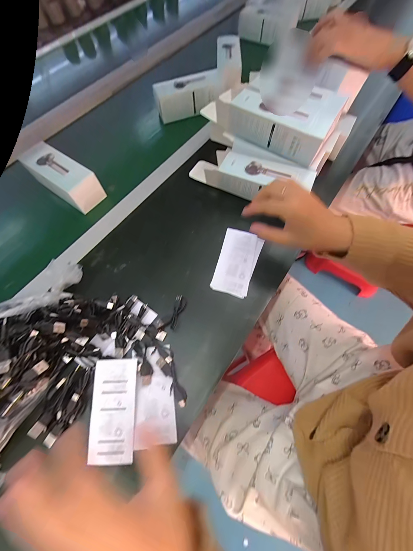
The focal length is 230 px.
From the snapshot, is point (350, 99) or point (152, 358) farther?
point (350, 99)

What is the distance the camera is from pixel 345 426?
1.100 ft

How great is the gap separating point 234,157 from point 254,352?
56.1 centimetres

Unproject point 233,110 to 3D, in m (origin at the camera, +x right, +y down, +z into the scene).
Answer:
(0.045, -0.279, 0.385)

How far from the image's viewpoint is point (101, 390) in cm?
30.0

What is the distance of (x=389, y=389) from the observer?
0.854ft

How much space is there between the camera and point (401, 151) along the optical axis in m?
0.73

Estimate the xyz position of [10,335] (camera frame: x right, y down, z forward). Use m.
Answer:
(-0.245, 0.075, 0.285)

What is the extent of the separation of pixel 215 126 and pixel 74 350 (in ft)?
1.50

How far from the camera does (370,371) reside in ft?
1.34

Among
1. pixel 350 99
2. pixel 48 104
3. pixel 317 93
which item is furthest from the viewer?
pixel 48 104

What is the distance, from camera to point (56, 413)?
28.9 centimetres

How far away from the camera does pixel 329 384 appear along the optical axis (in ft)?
1.35

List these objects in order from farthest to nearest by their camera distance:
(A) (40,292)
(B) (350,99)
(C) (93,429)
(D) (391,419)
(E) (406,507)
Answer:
(B) (350,99), (A) (40,292), (C) (93,429), (D) (391,419), (E) (406,507)

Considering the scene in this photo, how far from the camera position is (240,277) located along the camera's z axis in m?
0.38

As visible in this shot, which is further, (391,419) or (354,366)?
(354,366)

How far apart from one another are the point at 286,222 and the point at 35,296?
14.52 inches

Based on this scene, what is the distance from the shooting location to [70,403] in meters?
0.29

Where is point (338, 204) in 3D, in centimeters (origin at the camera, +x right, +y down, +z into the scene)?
(43.7, -23.6, 75.4)

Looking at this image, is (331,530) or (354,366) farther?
(354,366)

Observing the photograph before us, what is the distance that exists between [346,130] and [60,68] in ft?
4.17

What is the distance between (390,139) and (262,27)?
568mm

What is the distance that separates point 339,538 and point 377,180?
866mm
